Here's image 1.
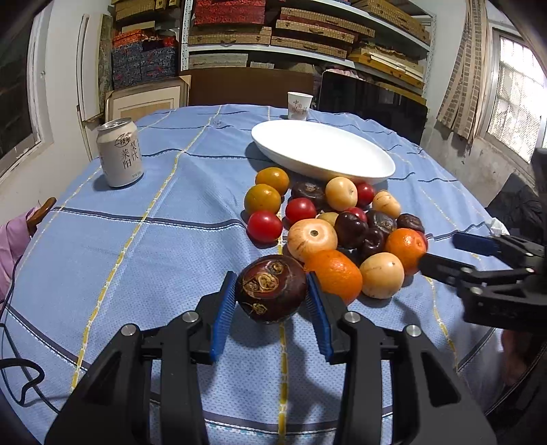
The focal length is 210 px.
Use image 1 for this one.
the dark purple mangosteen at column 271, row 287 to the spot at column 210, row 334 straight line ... 0.04 m
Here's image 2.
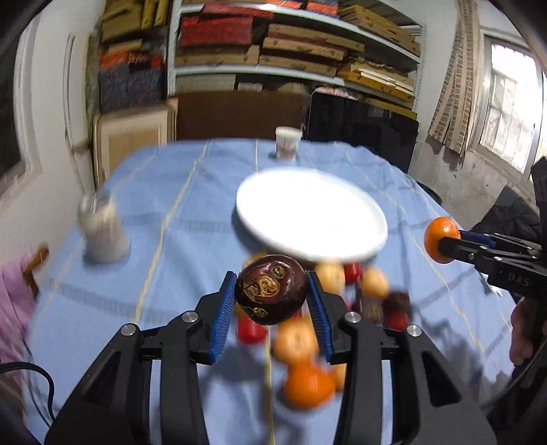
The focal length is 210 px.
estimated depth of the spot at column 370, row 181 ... 0.53 m
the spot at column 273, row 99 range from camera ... 1.18 m
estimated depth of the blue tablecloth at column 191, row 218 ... 0.33 m
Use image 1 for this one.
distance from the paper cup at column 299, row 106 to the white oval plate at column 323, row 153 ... 0.25 m
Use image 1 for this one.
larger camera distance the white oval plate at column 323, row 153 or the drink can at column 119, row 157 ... the white oval plate
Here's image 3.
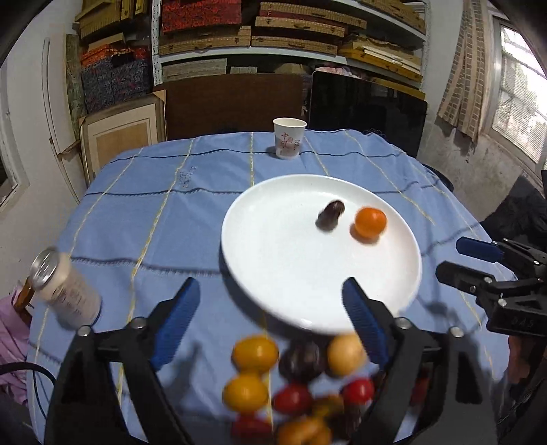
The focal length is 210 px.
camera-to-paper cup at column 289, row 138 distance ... 0.41 m
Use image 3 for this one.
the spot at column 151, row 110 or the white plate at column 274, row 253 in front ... the white plate at column 274, row 253
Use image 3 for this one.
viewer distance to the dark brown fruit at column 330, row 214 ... 0.29 m
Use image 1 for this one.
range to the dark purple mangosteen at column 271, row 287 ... 0.10 m
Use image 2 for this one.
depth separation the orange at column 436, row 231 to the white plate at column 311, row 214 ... 0.20 m
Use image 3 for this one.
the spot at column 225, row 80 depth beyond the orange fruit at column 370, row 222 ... 0.72 m
